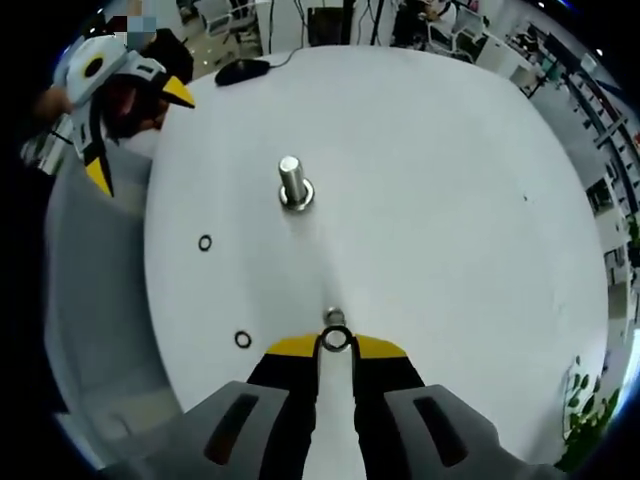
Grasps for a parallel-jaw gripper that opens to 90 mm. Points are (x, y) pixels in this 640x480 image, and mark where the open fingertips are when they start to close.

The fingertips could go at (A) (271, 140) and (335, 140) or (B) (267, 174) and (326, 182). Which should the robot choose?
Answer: B

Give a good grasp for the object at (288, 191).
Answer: [[272, 189], [315, 179]]

